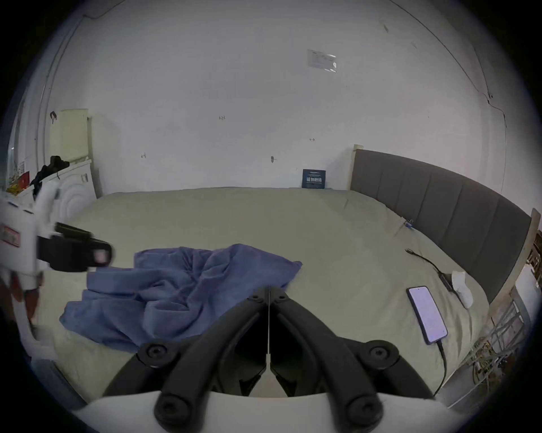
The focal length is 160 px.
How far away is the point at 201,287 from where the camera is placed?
0.887 feet

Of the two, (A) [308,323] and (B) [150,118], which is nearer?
(A) [308,323]

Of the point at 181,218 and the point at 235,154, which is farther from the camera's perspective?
the point at 235,154

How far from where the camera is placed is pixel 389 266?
1.168ft

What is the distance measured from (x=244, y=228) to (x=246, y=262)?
213 millimetres

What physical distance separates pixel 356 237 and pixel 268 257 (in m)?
0.317

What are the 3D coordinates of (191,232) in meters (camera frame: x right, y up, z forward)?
(-0.264, -0.053, 0.489)

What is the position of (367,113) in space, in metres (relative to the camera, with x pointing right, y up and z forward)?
(0.750, 0.810, 0.934)

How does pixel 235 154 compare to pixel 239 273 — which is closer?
pixel 239 273

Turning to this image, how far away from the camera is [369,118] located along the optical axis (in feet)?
3.121

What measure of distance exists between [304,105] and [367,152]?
20.68 inches

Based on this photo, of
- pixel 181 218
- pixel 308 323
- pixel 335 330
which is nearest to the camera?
pixel 308 323

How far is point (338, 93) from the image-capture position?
0.868 m

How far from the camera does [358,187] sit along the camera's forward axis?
3.177 feet

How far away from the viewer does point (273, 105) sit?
892 mm

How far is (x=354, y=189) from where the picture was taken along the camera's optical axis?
1.019 meters

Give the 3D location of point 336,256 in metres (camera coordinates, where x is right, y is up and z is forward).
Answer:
(0.181, -0.108, 0.411)

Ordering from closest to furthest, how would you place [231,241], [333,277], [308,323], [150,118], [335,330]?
[308,323], [335,330], [333,277], [231,241], [150,118]

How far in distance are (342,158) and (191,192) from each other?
3.551 ft

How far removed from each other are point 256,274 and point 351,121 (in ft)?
4.020

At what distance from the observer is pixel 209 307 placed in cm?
24.9

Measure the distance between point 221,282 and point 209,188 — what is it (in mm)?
838

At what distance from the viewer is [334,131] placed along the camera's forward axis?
39.09 inches
